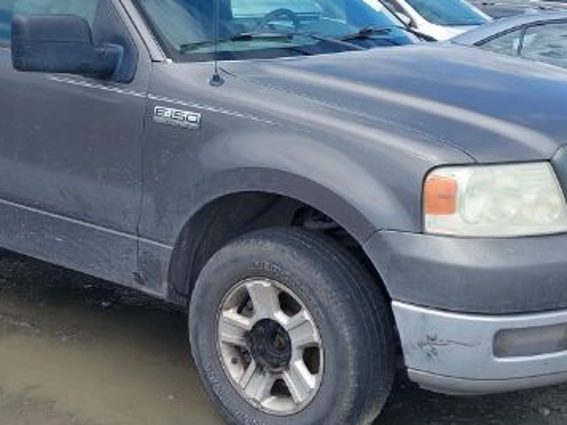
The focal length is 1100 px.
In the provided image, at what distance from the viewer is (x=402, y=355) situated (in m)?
4.01

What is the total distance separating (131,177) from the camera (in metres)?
4.39

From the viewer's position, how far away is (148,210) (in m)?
4.36

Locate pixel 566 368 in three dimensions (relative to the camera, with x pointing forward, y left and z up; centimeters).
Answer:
(383, -96, -53)

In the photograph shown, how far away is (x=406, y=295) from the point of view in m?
3.73

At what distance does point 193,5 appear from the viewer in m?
4.61

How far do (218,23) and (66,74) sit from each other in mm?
666

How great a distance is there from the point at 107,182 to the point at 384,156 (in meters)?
1.28

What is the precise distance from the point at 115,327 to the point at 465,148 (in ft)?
7.71

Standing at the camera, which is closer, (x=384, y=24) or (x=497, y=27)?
(x=384, y=24)

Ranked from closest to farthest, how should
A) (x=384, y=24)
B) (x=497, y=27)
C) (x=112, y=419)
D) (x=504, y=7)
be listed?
1. (x=112, y=419)
2. (x=384, y=24)
3. (x=497, y=27)
4. (x=504, y=7)

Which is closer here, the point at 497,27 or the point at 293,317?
the point at 293,317

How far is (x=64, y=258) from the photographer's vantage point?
15.5 ft

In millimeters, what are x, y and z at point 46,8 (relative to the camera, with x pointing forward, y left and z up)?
(4740, 1032, 890)

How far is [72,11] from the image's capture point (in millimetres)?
4639

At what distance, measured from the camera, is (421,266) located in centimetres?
367

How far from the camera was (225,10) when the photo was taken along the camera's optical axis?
464cm

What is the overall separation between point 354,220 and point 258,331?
2.07 feet

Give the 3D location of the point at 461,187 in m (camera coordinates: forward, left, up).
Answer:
(3.69, -0.59, 0.09)

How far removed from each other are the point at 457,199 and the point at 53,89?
72.7 inches

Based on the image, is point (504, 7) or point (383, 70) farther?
point (504, 7)

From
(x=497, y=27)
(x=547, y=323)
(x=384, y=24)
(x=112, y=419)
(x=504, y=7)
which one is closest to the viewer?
(x=547, y=323)

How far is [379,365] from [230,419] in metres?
0.70
